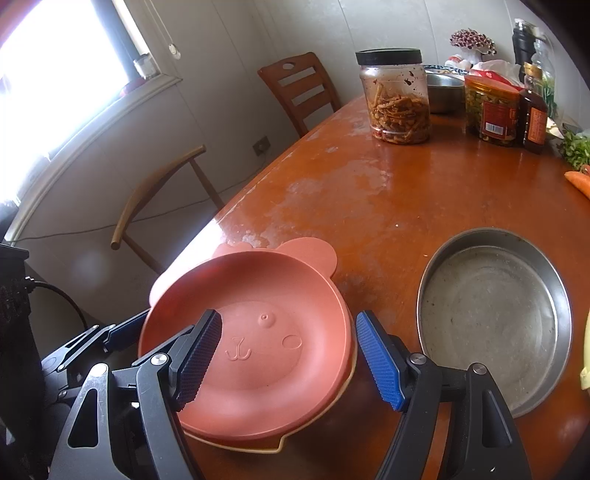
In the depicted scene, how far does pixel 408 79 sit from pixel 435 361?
29.7 centimetres

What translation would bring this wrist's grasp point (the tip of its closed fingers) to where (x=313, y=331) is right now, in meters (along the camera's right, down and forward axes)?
(0.014, 0.014, 0.013)

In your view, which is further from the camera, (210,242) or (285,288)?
(210,242)

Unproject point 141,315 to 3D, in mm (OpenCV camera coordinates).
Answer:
(-122, 51, 153)

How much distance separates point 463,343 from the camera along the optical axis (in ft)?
0.353

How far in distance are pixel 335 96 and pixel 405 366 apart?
1289 mm

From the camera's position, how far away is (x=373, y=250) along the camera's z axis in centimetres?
18.0

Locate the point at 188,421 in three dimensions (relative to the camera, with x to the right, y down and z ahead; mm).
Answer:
(-61, 100, 98)

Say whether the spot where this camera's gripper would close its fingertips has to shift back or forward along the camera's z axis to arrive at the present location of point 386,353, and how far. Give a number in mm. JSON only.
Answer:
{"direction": "back", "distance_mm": 51}

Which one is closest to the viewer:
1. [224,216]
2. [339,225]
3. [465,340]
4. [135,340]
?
[465,340]

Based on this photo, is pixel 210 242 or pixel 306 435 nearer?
pixel 306 435

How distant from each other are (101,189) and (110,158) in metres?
0.117

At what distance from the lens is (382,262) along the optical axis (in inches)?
6.70

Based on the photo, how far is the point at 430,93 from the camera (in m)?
0.270

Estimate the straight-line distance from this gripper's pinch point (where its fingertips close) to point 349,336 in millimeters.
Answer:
35

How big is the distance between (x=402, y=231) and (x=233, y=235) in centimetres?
17.8

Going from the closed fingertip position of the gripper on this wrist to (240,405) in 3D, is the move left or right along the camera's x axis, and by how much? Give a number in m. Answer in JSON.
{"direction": "left", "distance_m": 0.033}

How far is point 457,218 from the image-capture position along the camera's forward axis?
0.547 ft

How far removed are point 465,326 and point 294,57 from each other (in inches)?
47.63

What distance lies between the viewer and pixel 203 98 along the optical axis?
0.776 meters

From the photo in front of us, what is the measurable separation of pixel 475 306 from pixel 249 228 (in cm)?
23.0

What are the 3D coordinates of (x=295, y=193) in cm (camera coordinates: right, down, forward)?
(0.5, -7.1, 26.5)

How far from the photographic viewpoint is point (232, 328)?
0.160 m

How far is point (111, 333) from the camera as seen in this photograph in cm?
12.8

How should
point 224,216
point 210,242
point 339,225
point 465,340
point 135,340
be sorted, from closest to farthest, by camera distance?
1. point 465,340
2. point 135,340
3. point 339,225
4. point 210,242
5. point 224,216

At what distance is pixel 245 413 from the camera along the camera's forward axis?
0.112 m

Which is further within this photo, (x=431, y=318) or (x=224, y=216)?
(x=224, y=216)
